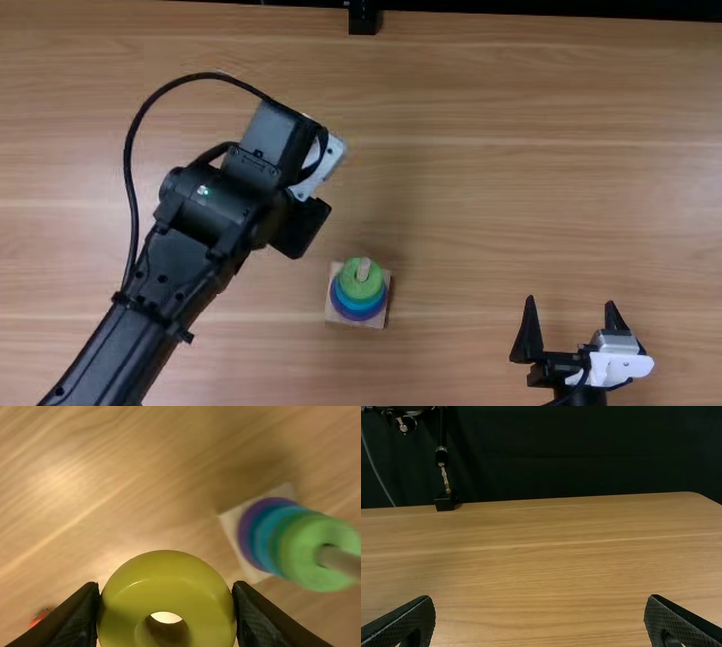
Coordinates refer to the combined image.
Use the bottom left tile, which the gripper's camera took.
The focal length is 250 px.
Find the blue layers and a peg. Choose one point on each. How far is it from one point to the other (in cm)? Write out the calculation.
Blue layers: pixel (263, 540), depth ≈ 21.1 cm
Peg: pixel (340, 561), depth ≈ 15.0 cm
Offset in the image plane ≈ 2.3 cm
Depth offset = 21.1 − 15.0 = 6.1 cm
Total distance = √(offset in the image plane² + depth offset²) = √(2.3² + 6.1²) = 6.5 cm
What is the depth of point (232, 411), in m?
0.283
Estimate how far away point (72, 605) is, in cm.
7.1
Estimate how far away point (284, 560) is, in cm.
18.1
